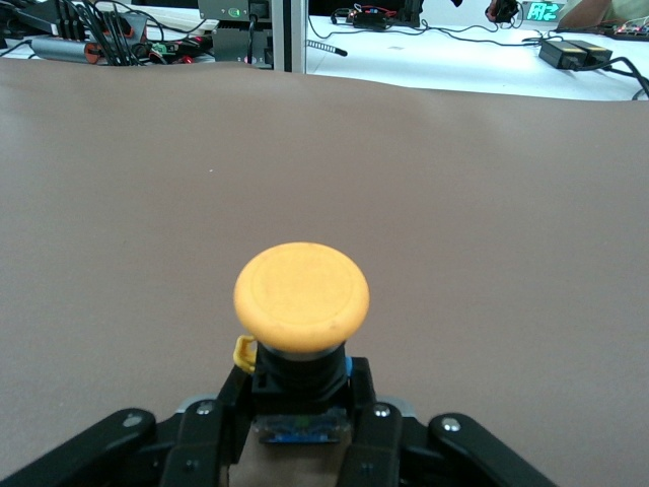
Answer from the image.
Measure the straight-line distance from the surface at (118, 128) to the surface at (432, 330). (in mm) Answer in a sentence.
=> The 3D distance between the surface at (118, 128) and the surface at (432, 330) comes to 366 millimeters.
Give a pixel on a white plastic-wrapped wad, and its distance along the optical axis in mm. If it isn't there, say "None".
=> None
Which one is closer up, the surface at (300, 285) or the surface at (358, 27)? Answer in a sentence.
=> Between the surface at (300, 285) and the surface at (358, 27), the one closer to the camera is the surface at (300, 285).
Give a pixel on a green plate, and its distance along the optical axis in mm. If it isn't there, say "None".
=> None
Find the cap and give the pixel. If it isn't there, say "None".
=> (301, 297)
